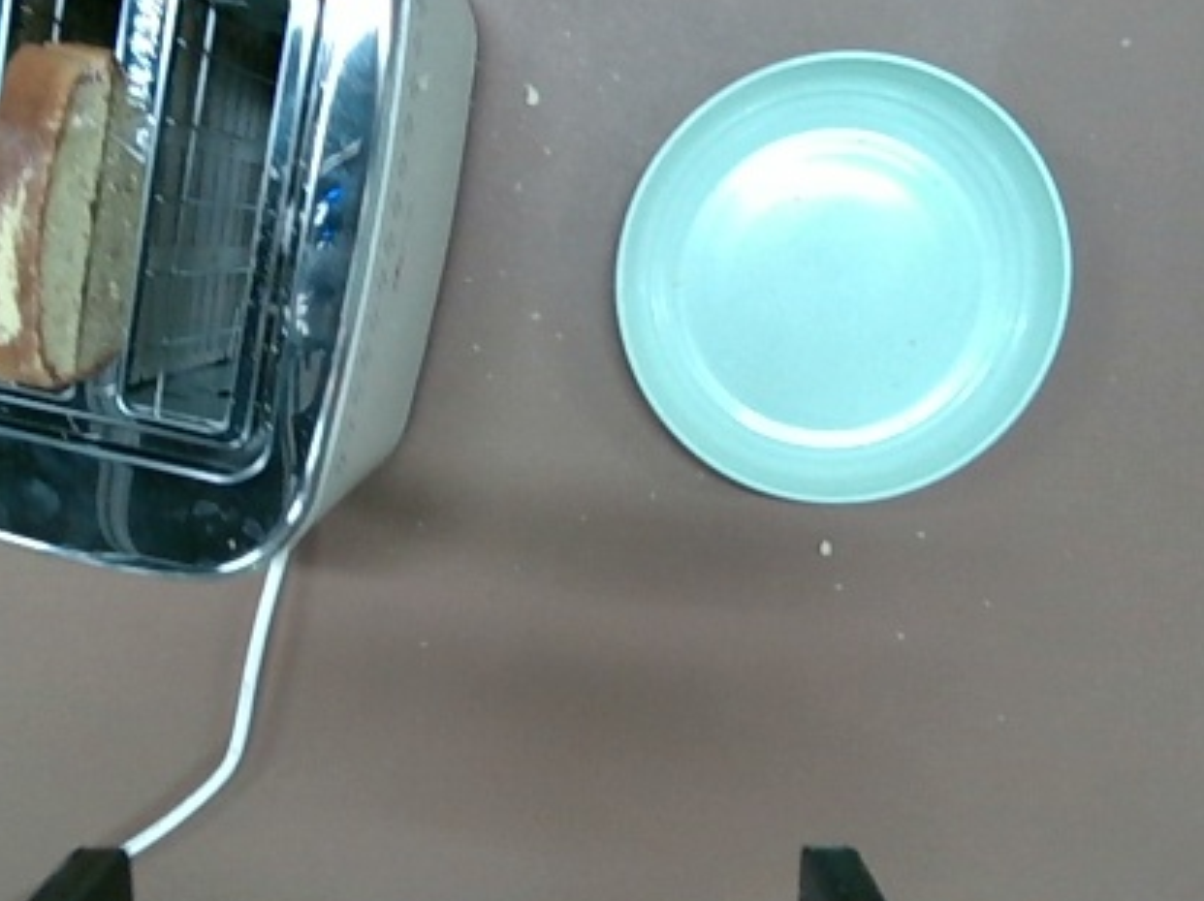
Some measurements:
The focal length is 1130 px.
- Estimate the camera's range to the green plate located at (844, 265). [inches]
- 20.3 in
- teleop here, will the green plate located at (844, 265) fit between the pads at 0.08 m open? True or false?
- False
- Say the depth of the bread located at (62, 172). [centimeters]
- 31.7 cm
